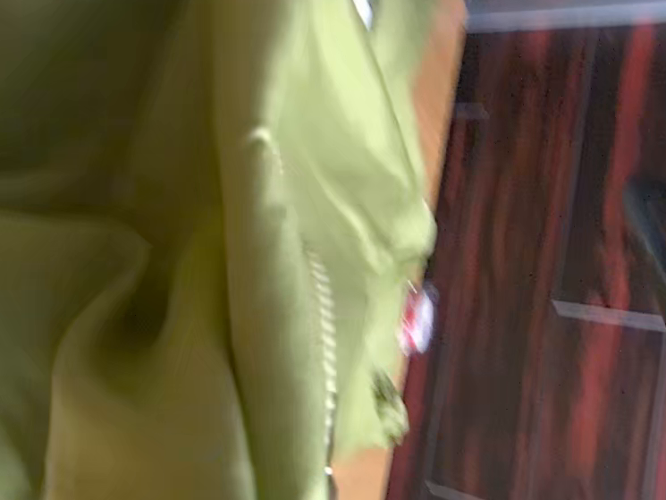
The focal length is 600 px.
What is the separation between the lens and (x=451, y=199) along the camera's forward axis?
815 millimetres

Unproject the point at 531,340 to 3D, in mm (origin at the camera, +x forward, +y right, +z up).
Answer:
(747, 225, -100)

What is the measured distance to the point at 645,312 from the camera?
713 millimetres

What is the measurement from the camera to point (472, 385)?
0.759m

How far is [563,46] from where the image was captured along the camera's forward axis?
0.804 metres

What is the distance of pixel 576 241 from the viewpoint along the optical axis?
2.469 ft

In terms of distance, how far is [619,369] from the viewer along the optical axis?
709 mm

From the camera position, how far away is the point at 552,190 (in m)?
0.773

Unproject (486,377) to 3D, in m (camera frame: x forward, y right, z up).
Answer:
(0.755, 0.178, -0.144)

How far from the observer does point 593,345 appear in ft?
2.372

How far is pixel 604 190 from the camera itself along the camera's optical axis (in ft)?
2.467
